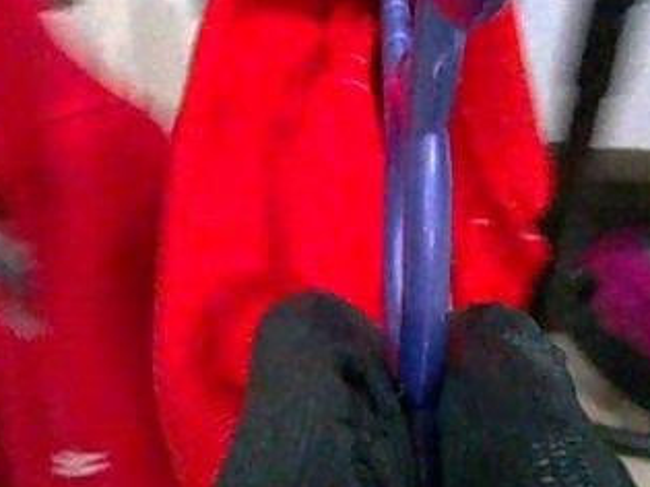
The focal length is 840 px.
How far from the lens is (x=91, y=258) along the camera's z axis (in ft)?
0.959

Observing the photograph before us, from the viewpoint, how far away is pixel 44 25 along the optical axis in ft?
0.909

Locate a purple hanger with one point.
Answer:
(421,137)

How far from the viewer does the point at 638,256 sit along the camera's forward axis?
3.363ft

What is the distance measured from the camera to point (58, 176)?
11.01 inches

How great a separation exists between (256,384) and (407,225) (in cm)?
2.4

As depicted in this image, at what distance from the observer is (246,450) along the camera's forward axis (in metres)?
0.066

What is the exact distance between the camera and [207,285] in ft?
0.424

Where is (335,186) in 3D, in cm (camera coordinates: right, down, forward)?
(0.2, -0.9, 13.6)

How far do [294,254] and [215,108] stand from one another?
0.086 feet

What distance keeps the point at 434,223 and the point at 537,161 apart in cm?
7.2

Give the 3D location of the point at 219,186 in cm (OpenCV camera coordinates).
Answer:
(-1.7, -0.9, 13.2)

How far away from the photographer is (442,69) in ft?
0.263

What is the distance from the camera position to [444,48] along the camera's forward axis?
0.078 metres

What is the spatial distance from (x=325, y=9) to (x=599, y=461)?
94 millimetres
